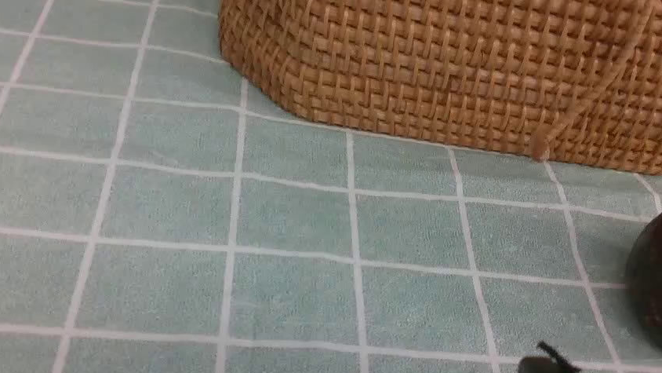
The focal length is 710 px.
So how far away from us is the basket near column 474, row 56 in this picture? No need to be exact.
The depth at the basket near column 474, row 56 is 12 in.
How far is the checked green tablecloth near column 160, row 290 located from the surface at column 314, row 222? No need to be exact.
The checked green tablecloth near column 160, row 290 and the surface at column 314, row 222 are 3 in apart.
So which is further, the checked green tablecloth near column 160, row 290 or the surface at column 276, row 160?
As for the checked green tablecloth near column 160, row 290 and the surface at column 276, row 160, the farther away is the surface at column 276, row 160.
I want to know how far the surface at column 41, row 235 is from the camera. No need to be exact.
Relative to the camera, the surface at column 41, row 235 sits at a depth of 10 in.
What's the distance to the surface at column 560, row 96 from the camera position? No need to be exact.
The distance from the camera to the surface at column 560, row 96 comes out to 12 in.
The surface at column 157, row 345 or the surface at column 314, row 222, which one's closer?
Comparing the surface at column 314, row 222 and the surface at column 157, row 345, the smaller distance from the camera belongs to the surface at column 157, row 345.
